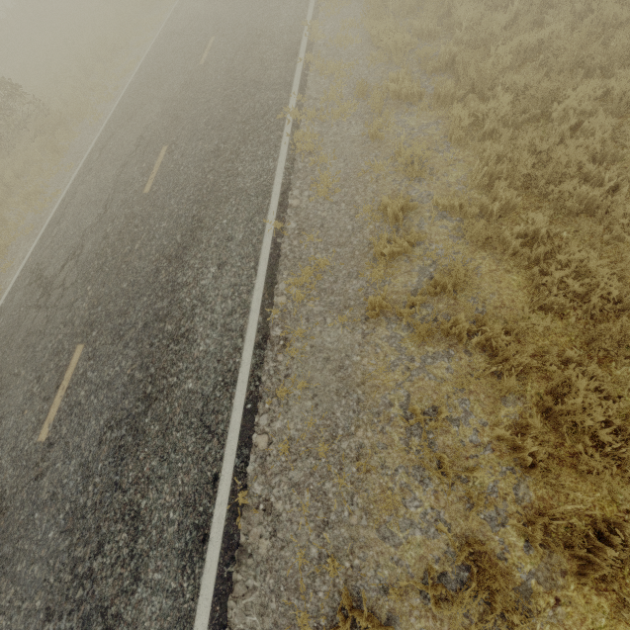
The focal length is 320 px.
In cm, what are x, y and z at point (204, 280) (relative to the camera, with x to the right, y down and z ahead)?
(-213, -67, 609)

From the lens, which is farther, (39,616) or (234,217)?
(234,217)

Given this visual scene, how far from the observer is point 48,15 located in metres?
21.0

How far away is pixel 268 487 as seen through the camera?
4.29 meters

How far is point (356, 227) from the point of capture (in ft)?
19.2

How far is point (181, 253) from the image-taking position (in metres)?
6.59

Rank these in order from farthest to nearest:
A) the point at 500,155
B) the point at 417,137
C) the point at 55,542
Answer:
1. the point at 417,137
2. the point at 500,155
3. the point at 55,542

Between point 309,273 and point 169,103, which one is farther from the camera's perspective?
point 169,103

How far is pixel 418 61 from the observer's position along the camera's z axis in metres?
7.55

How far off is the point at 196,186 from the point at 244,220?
77.5 inches

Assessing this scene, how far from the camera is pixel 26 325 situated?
709 centimetres

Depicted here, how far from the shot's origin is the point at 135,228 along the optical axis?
742 cm

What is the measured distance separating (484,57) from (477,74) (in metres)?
0.58

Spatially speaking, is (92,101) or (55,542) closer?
(55,542)

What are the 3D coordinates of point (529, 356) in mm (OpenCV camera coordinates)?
(2651, 512, 3903)

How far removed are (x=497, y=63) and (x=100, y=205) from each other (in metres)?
9.85

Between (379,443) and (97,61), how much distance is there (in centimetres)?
2058

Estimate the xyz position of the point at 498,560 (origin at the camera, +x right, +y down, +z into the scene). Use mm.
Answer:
(1934, 2577, 3320)

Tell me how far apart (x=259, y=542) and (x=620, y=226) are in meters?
6.44

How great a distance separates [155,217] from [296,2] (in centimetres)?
941

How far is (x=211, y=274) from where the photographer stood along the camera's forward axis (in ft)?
20.1

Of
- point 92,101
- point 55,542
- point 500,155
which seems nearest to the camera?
point 55,542

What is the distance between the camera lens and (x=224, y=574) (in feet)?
12.8
